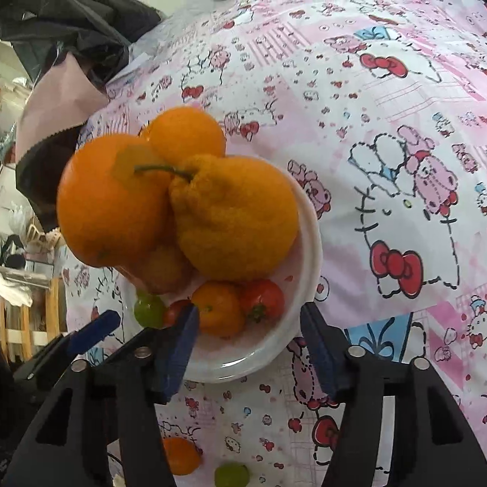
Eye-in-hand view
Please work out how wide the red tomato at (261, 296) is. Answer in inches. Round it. approximately 1 in
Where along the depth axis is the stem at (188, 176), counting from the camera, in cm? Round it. approximately 11 cm
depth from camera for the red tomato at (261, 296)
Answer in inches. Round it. approximately 6 in
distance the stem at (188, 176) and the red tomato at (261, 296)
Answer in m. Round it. approximately 0.08 m
